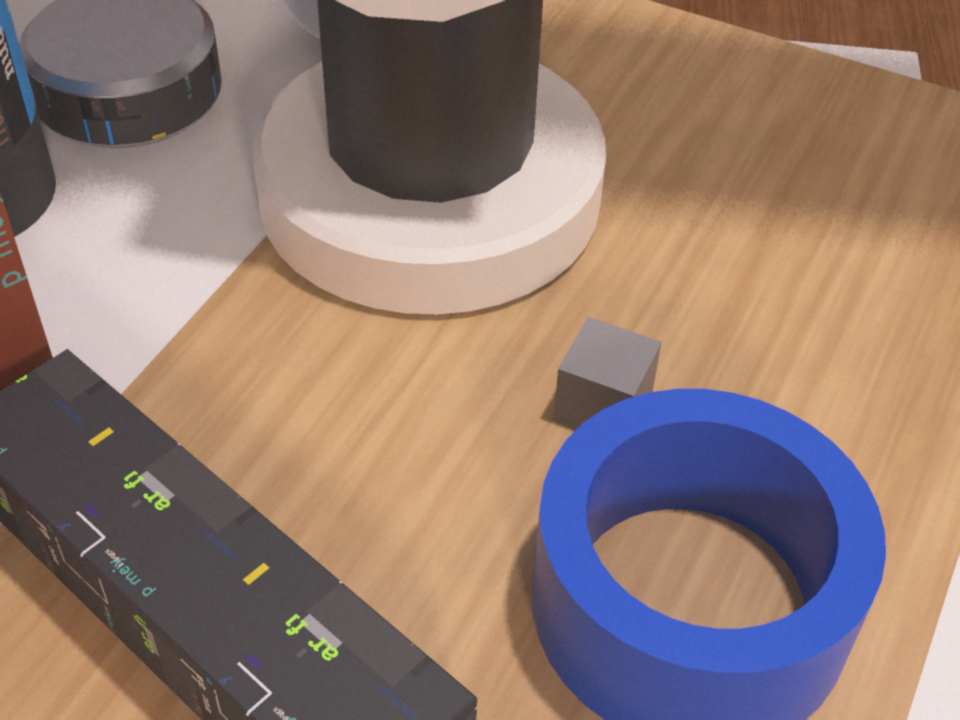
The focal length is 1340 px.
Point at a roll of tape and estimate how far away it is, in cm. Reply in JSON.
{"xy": [738, 484], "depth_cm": 44.7}
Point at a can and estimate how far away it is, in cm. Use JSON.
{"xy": [121, 69], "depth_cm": 56.9}
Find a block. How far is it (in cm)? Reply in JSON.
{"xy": [603, 371], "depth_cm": 46.8}
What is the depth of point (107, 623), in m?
0.424
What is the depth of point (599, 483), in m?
0.425
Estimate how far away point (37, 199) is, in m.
0.552
